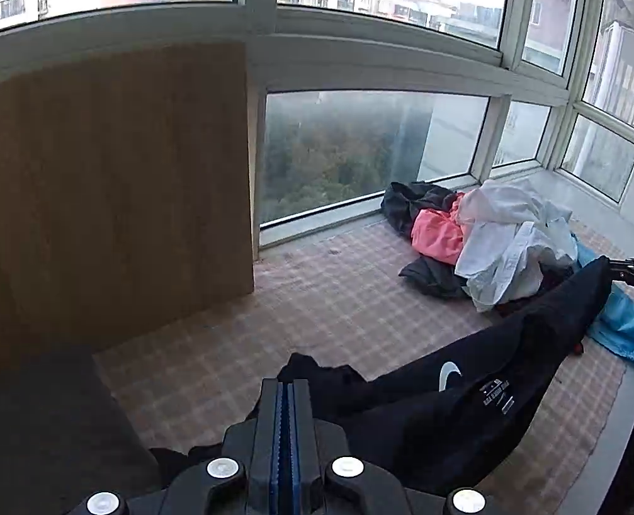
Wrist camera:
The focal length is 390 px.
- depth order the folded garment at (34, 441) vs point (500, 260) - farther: point (500, 260)
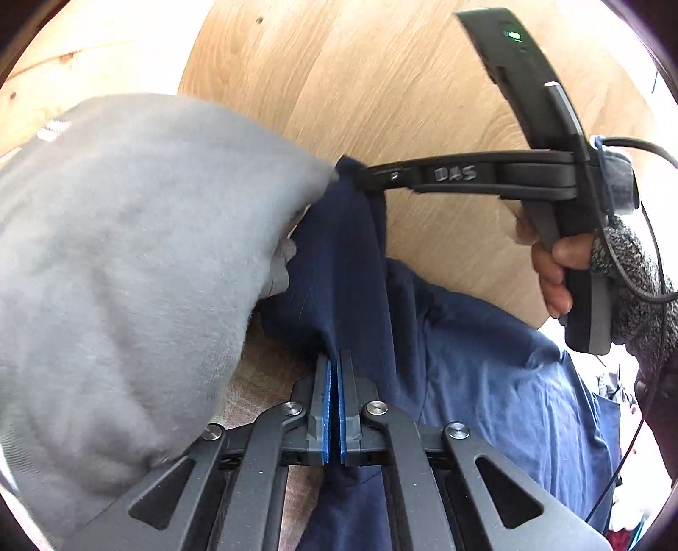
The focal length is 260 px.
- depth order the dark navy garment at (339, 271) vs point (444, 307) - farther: point (444, 307)
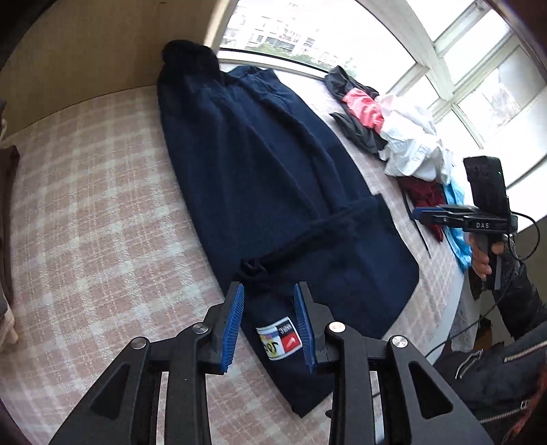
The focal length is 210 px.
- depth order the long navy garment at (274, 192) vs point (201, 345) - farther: the long navy garment at (274, 192)
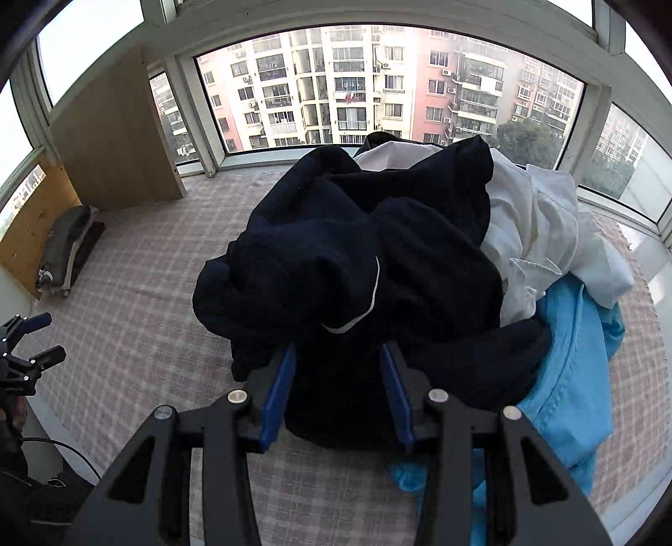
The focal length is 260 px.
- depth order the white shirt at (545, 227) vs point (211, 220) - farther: point (211, 220)
